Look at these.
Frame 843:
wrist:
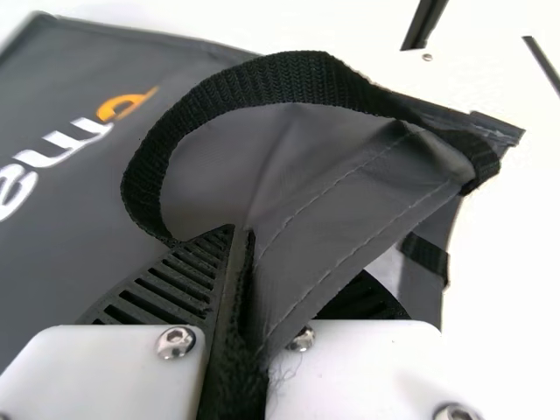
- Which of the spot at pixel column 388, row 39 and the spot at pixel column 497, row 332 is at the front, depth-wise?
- The spot at pixel column 497, row 332.
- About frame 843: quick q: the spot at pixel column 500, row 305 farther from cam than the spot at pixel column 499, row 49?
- No.
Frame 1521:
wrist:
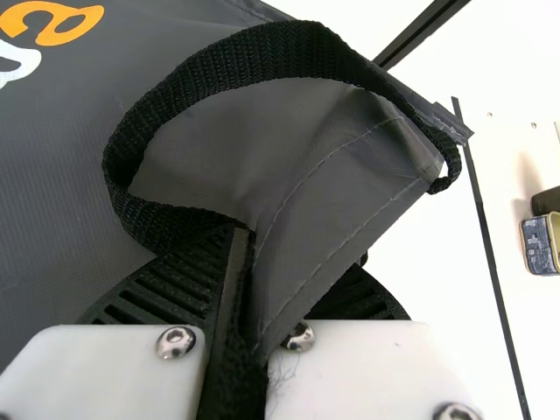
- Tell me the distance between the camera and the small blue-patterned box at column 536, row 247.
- About 53.3cm.
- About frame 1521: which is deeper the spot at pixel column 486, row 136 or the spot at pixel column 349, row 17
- The spot at pixel column 486, row 136.
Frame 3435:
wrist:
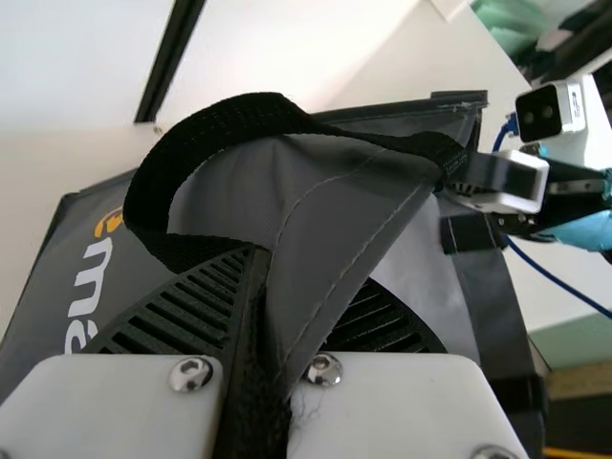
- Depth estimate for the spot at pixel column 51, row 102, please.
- About 50.4cm.
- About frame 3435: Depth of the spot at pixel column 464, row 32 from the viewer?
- About 77.0cm.
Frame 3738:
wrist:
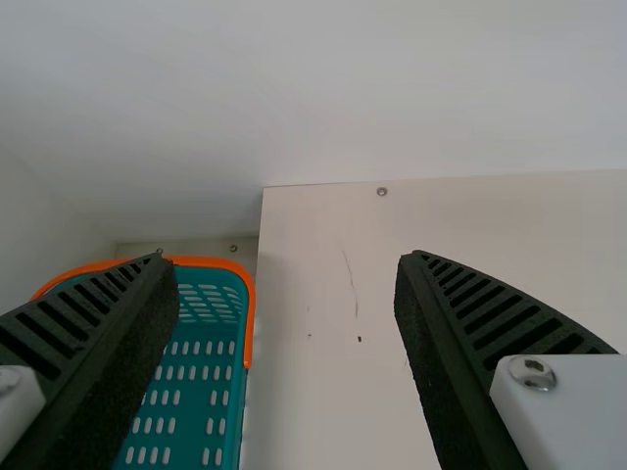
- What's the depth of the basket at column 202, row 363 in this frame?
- About 59.6cm.
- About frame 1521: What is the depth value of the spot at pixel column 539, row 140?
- About 66.9cm.
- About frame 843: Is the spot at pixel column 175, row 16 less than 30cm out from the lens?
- No.
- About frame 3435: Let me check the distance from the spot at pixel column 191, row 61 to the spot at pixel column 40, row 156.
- About 26.1cm.
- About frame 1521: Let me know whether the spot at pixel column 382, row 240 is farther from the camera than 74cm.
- No.
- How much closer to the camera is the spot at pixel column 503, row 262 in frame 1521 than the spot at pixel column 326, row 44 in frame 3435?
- 20.4cm.
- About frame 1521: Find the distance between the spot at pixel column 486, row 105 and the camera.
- About 61.8cm.
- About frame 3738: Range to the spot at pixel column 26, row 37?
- About 38.3cm.
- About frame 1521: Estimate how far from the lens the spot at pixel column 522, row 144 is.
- About 63.9cm.
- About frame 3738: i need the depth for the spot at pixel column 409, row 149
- About 50.5cm.
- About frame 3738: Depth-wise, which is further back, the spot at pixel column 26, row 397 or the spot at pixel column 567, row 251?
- The spot at pixel column 567, row 251.
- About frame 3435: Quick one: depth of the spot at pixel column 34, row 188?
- About 50.7cm.
